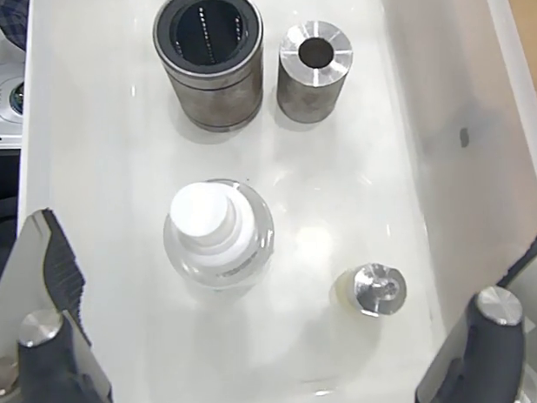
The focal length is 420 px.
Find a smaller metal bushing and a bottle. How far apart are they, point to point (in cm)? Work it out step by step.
Smaller metal bushing: pixel (315, 51), depth ≈ 21.4 cm
Bottle: pixel (219, 230), depth ≈ 10.8 cm
Difference in the image plane ≈ 8.7 cm
Depth difference = 21.4 - 10.8 = 10.6 cm
Distance = sqrt(difference in the image plane^2 + depth difference^2) = sqrt(8.7^2 + 10.6^2) = 13.7 cm
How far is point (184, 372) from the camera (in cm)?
22.4
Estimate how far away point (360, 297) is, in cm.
19.1
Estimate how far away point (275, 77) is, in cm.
26.6
